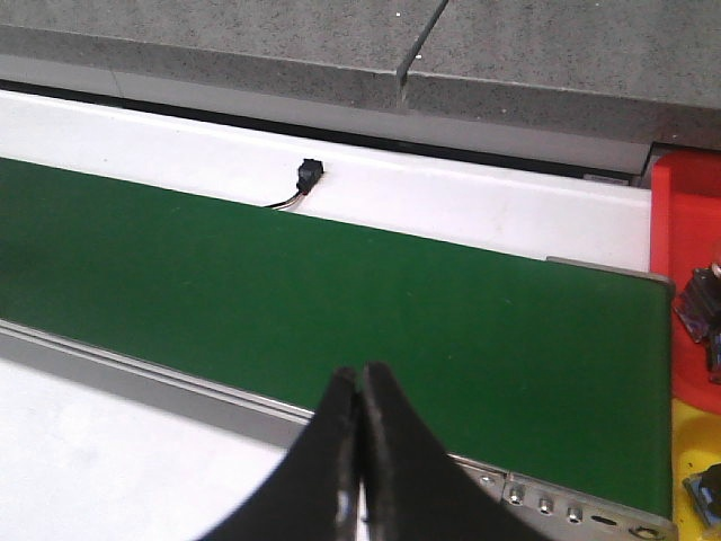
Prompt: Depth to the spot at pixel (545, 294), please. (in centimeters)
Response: The depth is 35.6 centimeters.

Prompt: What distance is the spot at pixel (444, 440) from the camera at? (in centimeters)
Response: 29.8 centimeters from the camera.

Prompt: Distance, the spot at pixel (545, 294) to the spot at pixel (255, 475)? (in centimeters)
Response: Just about 22.2 centimeters.

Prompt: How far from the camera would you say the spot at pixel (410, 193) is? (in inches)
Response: About 21.0 inches from the camera.

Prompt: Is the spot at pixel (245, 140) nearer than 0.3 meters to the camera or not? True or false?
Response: False

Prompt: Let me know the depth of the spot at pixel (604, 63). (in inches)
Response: 19.0 inches from the camera.

